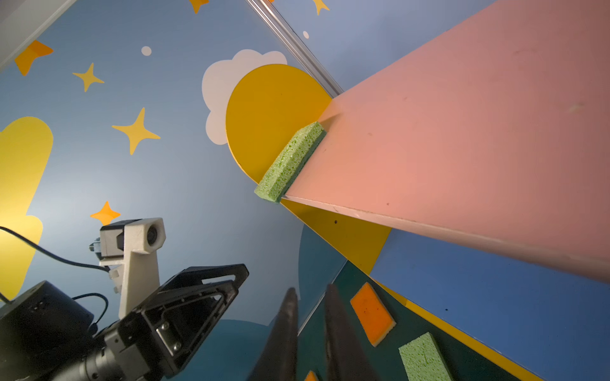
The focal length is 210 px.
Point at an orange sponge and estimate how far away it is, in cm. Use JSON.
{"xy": [376, 319], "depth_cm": 49.8}
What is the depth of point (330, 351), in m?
0.067
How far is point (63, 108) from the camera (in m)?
0.491
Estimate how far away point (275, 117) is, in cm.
35.2
